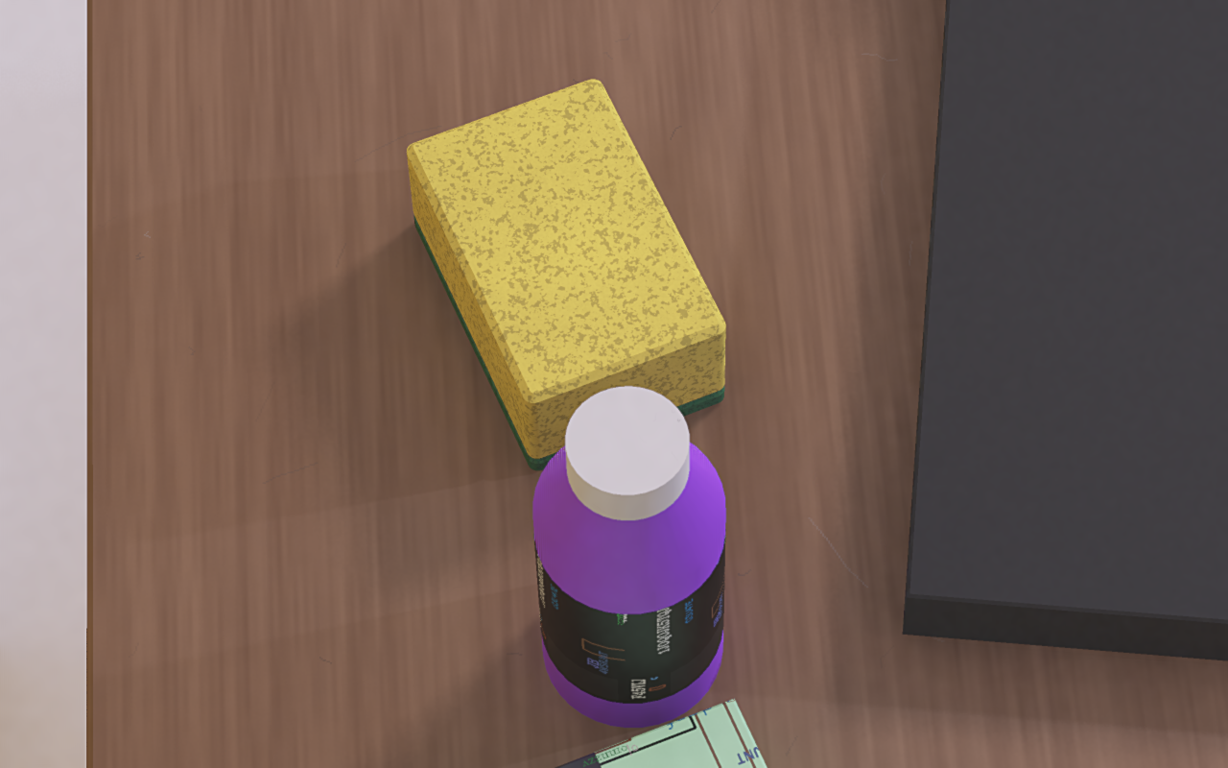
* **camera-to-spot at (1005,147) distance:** 106.5 centimetres.
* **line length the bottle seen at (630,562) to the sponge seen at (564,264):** 12.5 centimetres.
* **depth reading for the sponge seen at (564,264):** 102.9 centimetres.
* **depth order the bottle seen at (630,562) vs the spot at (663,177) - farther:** The spot at (663,177).
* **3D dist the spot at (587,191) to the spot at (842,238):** 8.3 centimetres.
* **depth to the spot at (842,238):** 108.0 centimetres.
